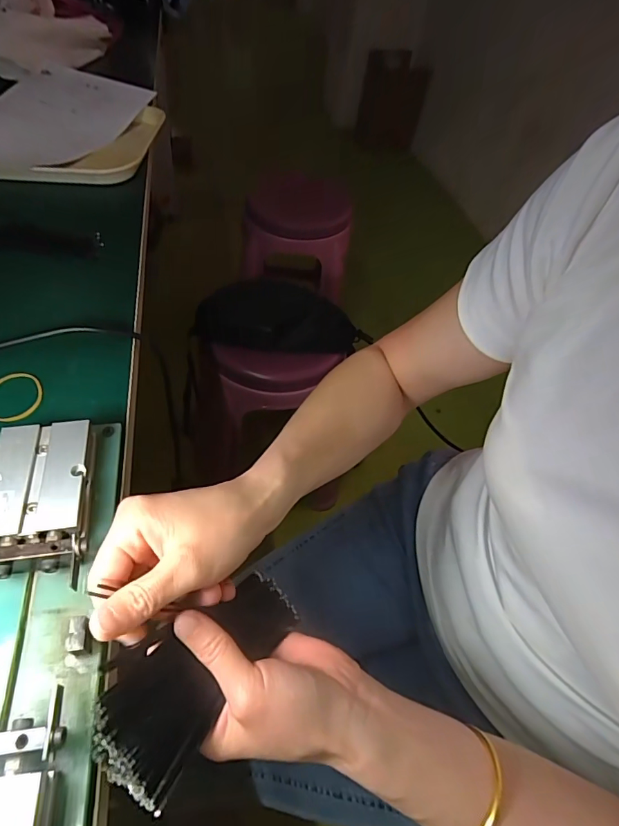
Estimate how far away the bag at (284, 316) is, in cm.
79.0
